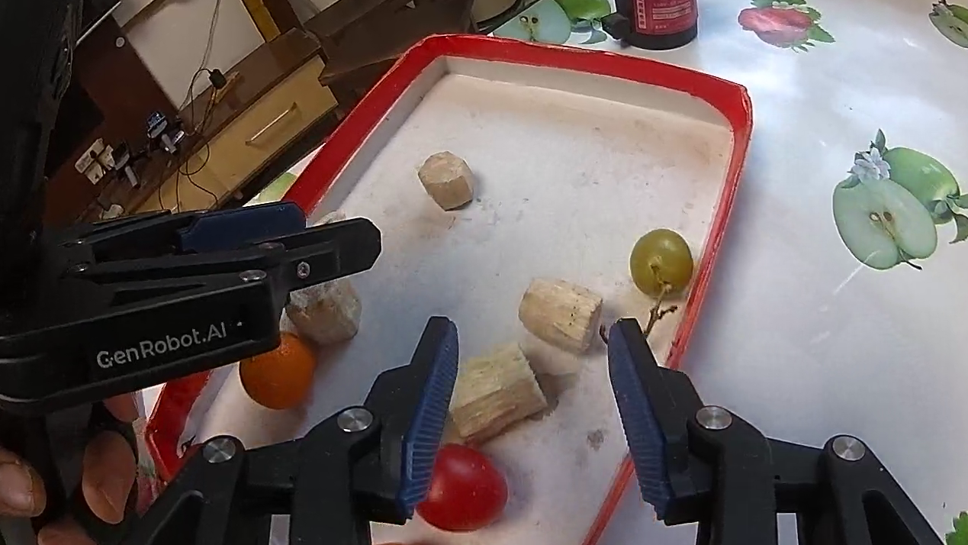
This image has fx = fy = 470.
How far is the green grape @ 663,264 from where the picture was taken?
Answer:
7 inches, roughly.
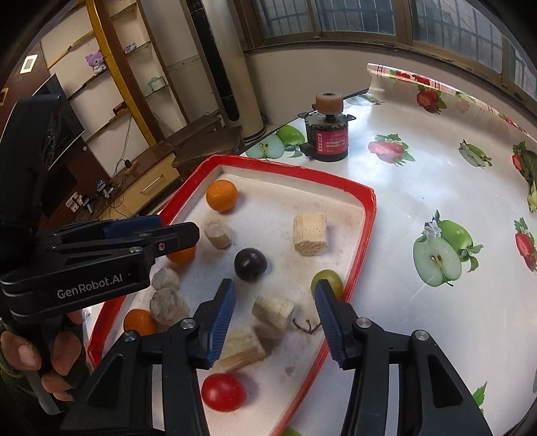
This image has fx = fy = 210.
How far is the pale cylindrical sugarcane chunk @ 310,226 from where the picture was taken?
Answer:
7 inches, roughly.
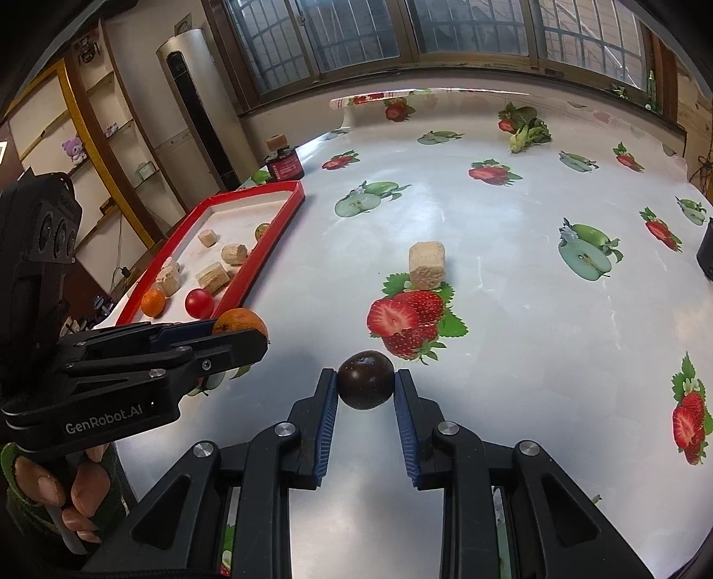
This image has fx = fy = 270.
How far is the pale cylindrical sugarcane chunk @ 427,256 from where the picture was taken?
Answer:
8 inches, roughly.
